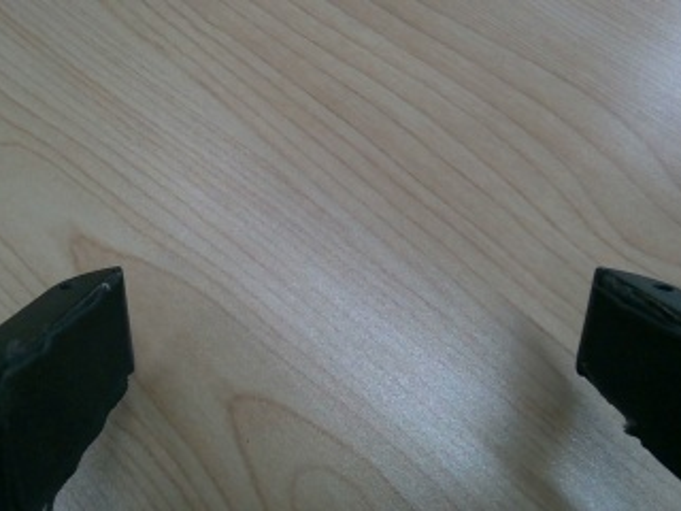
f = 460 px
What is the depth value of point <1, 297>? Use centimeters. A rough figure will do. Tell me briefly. The z-distance from the camera to point <1, 297> is 10 cm.
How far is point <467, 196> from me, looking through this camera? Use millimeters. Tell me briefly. In this image, the depth of point <467, 196> is roughly 125 mm.
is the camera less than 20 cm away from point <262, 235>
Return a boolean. True
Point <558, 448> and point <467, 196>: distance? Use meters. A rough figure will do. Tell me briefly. The estimated distance from point <467, 196> to point <558, 448> is 0.06 m.
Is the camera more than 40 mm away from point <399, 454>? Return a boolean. True
